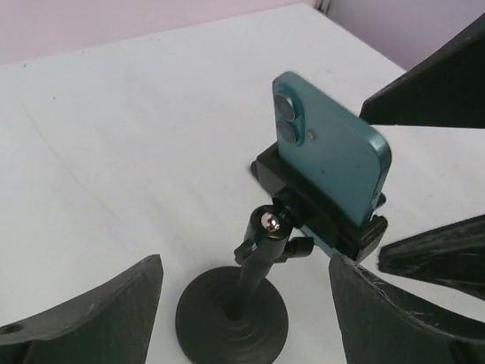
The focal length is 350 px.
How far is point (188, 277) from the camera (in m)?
0.37
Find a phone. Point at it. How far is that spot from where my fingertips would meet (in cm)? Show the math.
Where the fingertips would meet: at (245, 256), depth ≈ 14.9 cm
Phone: at (327, 143), depth ≈ 16.2 cm
Forward = object depth - fingertip depth = 16.2 - 14.9 = 1.3 cm
Right of the fingertips ≈ 3.8 cm
Down from the fingertips ≈ -5.1 cm
Distance = √(forward² + right² + down²) = √(1.3² + 3.8² + (-5.1)²) = 6.5 cm
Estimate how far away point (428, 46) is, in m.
0.73
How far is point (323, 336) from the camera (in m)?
0.36
